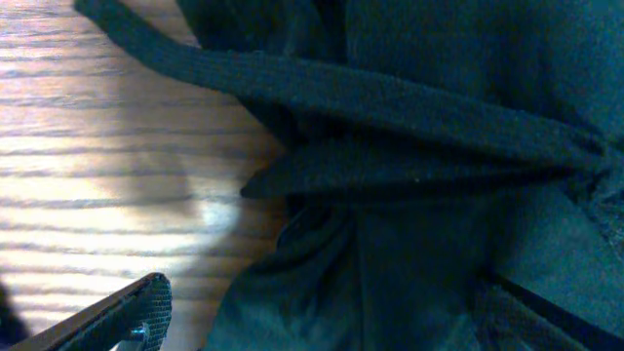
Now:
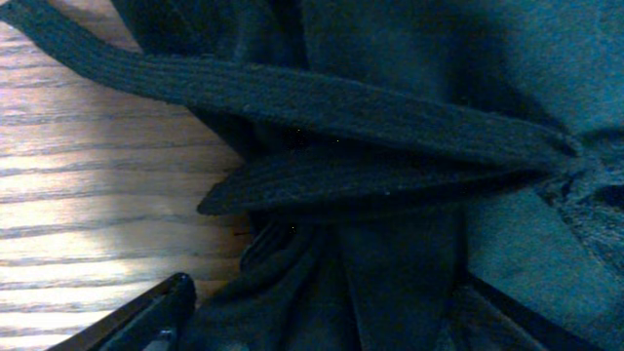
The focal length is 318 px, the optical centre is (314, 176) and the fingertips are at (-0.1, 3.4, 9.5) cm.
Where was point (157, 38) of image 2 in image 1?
[214, 35]
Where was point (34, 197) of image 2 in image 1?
[97, 173]
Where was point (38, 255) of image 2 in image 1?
[98, 226]
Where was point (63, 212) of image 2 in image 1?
[121, 188]
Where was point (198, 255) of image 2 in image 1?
[236, 235]
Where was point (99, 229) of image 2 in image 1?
[150, 205]
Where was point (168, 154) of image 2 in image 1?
[217, 141]
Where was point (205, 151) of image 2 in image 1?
[250, 139]
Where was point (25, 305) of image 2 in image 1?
[86, 269]
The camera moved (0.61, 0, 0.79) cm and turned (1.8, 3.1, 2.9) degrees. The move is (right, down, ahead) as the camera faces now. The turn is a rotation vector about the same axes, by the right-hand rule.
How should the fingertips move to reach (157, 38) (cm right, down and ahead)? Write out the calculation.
Same point in image 1: (214, 35)
Lens distortion: small
With the camera's turn undone = (214, 35) rotated by (-1.8, -3.1, -2.9) degrees = (189, 50)
Shift in x = 189 - 157 = 32 px
Pixels from centre = 189 - 314 = -125 px
Depth = (focal length * move right - pixels from centre * move ahead) / shift = (318 * 0.61 - (-125) * 0.79) / 32 = (193.98 - (-98.75)) / 32 = 292.73 / 32 = 9.1 cm
Right of the camera = (x - centre x) * depth / focal length = (157 - 314) * 9.1 / 318 = -4.5 cm
Down from the camera = (y - centre y) * depth / focal length = (38 - 176) * 9.1 / 318 = -3.9 cm
Offset = (right, down, depth) - fingertips = (-4.5, -3.9, 9.1) - (-0.1, 3.4, 9.5) = (-4.4, -7.3, -0.4) cm
Between the fingers? no
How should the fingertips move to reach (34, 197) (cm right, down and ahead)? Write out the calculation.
Same point in image 1: (97, 173)
Lens distortion: small
With the camera's turn undone = (97, 173) rotated by (-1.8, -3.1, -2.9) degrees = (71, 195)
Shift in x = 71 - 34 = 37 px
Pixels from centre = 71 - 314 = -243 px
Depth = (focal length * move right - pixels from centre * move ahead) / shift = (318 * 0.61 - (-243) * 0.79) / 37 = (193.98 - (-191.97)) / 37 = 385.95 / 37 = 10.4 cm
Right of the camera = (x - centre x) * depth / focal length = (34 - 314) * 10.4 / 318 = -9.2 cm
Down from the camera = (y - centre y) * depth / focal length = (197 - 176) * 10.4 / 318 = 0.7 cm
Offset = (right, down, depth) - fingertips = (-9.2, 0.7, 10.4) - (-0.1, 3.4, 9.5) = (-9.1, -2.7, 0.9) cm
Between the fingers? no
